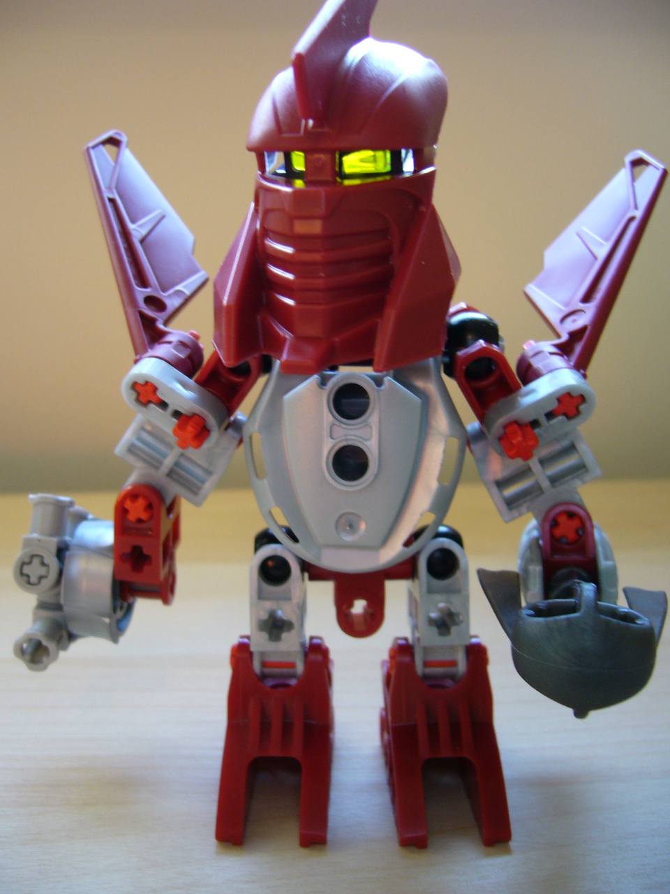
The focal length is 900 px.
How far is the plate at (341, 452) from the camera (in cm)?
12.4
